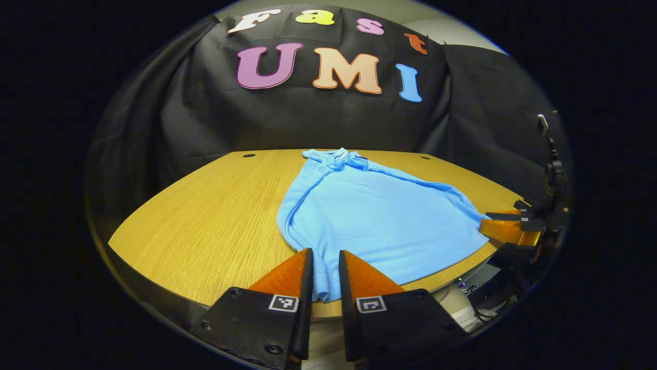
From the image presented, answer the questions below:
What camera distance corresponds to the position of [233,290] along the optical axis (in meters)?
0.064

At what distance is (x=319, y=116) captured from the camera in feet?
2.233

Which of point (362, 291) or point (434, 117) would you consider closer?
point (362, 291)

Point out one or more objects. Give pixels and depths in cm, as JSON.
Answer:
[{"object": "wooden tabletop", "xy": [206, 225], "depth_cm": 17.8}, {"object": "blue shirt", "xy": [369, 215], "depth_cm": 23.1}]

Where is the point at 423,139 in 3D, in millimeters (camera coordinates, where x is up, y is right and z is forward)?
(335, 560, 803)

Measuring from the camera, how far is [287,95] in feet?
1.999

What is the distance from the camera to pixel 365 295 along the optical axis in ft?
0.250

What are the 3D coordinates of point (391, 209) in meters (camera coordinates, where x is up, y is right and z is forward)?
(-0.036, 0.102, 0.247)

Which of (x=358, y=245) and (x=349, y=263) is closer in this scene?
(x=349, y=263)

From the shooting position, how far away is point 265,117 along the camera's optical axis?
0.641 metres

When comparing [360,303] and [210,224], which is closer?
[360,303]

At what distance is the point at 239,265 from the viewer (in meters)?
0.130

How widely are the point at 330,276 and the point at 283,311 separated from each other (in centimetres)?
7.8

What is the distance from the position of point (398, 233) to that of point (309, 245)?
0.113 metres

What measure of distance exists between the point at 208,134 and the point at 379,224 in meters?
0.825

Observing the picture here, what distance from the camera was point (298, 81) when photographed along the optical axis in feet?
1.917

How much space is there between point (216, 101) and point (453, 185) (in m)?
1.005

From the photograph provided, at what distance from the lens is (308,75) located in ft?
1.889
